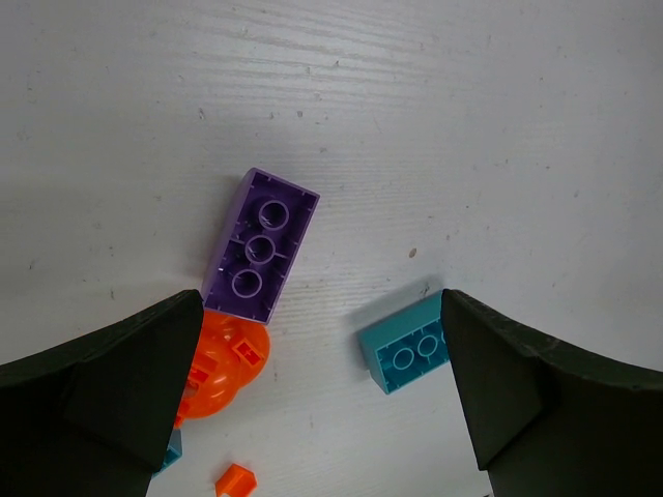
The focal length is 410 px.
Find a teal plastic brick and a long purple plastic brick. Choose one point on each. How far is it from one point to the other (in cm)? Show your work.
Teal plastic brick: at (404, 346), depth ≈ 22.1 cm
Long purple plastic brick: at (270, 212), depth ≈ 17.6 cm
Gap in the image plane ≈ 9.5 cm
Depth gap = 22.1 - 17.6 = 4.5 cm
Total distance = sqrt(gap in the image plane^2 + depth gap^2) = sqrt(9.5^2 + 4.5^2) = 10.5 cm
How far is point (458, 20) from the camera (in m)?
0.204
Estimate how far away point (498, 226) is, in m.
0.250
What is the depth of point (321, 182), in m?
0.200
